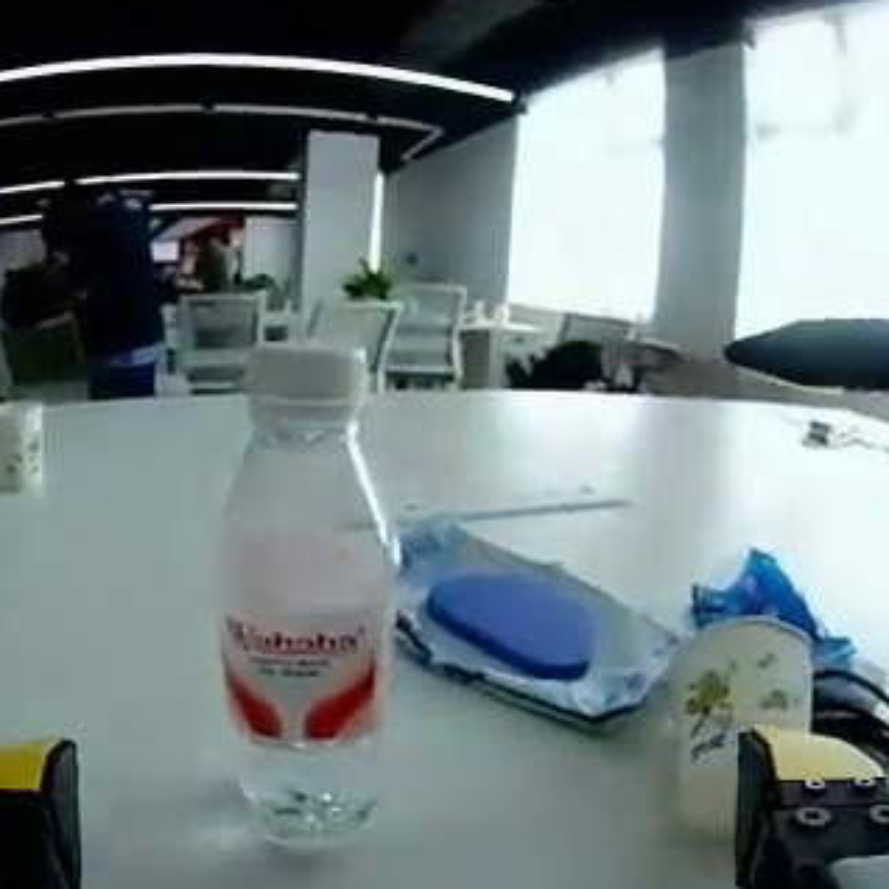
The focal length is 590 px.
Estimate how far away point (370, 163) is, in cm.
504.4
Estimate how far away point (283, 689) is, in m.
0.16
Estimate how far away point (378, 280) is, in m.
3.49
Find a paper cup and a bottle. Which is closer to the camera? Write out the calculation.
Paper cup: at (18, 420), depth ≈ 50.9 cm
Bottle: at (311, 552), depth ≈ 15.3 cm
Depths: 15.3 < 50.9
Answer: bottle
